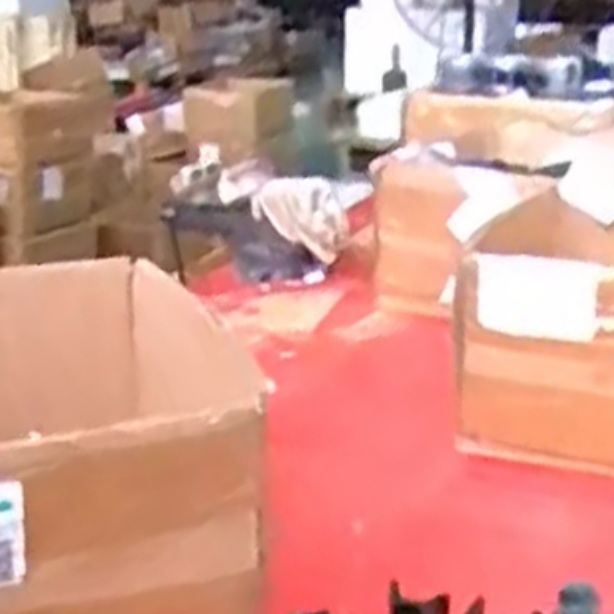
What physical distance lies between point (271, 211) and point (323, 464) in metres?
0.58

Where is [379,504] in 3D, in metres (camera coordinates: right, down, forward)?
(0.058, 0.157, 0.958)

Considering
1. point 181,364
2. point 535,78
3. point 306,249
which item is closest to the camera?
point 181,364

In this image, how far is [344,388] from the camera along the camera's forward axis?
3.958 ft

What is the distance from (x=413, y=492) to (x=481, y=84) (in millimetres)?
1055

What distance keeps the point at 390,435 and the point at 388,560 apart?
0.671 feet

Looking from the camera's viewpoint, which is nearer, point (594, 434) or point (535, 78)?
point (594, 434)

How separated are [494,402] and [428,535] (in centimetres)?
14.7

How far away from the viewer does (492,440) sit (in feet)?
3.33

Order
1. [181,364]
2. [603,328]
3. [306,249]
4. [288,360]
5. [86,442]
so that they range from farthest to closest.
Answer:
1. [306,249]
2. [288,360]
3. [603,328]
4. [181,364]
5. [86,442]

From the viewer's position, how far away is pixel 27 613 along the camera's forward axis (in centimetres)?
62.5

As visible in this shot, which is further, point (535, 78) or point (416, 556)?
point (535, 78)

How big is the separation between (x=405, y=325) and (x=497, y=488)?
16.23 inches

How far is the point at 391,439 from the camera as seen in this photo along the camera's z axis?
106.0cm

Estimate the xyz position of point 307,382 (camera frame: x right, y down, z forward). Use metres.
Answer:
(0.001, 0.076, 1.220)

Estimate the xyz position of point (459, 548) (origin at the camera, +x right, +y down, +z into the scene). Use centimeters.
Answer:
(11.2, 17.7, 88.0)

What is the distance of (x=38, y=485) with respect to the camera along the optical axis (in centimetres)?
61.0

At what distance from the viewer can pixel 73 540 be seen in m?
0.63

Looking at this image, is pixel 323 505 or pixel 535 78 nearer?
pixel 323 505

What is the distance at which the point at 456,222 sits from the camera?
1.31 meters

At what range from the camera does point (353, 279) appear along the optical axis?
1536 millimetres

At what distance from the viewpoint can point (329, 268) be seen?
5.119ft

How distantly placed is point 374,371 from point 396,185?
0.891 ft
